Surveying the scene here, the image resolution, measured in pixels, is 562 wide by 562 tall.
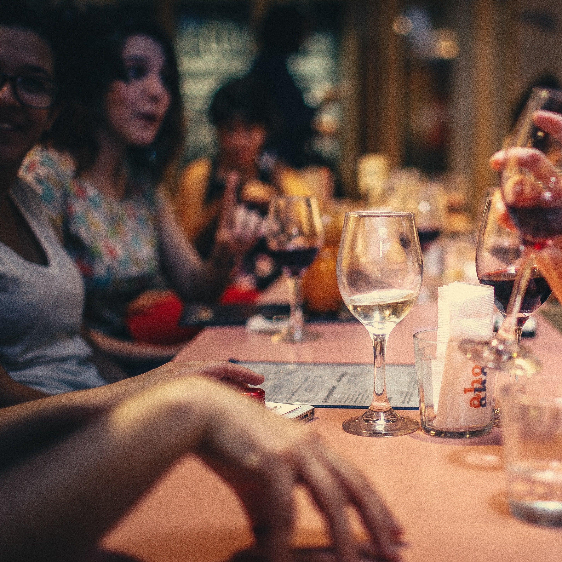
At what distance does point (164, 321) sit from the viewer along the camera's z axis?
1924mm

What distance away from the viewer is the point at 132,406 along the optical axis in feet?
1.58

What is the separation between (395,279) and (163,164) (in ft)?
5.58

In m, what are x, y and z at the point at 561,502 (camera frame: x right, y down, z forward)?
(0.23, 0.18, 0.50)

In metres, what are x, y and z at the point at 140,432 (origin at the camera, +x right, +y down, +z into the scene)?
(-0.11, 0.11, 0.46)

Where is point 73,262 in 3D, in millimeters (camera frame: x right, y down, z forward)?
(-480, -43, 1416)

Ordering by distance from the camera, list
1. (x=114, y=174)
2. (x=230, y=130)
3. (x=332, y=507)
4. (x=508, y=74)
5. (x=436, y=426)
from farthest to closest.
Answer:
1. (x=508, y=74)
2. (x=230, y=130)
3. (x=114, y=174)
4. (x=436, y=426)
5. (x=332, y=507)

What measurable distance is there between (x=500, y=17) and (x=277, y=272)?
4.65 m

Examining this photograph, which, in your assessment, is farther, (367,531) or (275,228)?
(275,228)

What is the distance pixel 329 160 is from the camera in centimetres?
563

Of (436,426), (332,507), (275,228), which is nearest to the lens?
(332,507)

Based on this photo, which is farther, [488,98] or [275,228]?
[488,98]

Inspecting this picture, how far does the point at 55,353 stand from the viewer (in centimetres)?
128

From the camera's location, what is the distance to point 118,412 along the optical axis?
483 mm

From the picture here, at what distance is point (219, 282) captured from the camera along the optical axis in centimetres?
211

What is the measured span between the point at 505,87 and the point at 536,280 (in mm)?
6013

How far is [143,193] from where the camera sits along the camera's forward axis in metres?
2.14

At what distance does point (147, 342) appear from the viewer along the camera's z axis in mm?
1928

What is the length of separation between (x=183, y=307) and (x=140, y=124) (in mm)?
619

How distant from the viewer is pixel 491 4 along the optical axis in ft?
19.6

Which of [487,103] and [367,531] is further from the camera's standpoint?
[487,103]

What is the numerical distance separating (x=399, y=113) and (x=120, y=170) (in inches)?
184

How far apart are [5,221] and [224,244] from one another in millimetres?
834
